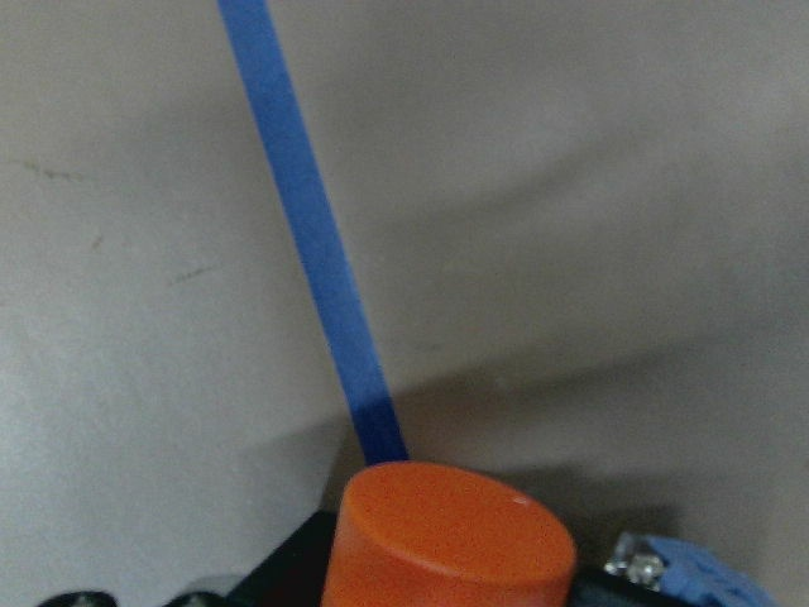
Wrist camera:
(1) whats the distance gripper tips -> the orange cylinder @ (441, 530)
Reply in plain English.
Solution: The fingertips are 2.1 inches from the orange cylinder @ (441, 530).
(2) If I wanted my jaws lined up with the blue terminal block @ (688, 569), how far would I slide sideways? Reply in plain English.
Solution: Maybe 2.0 inches to the right.
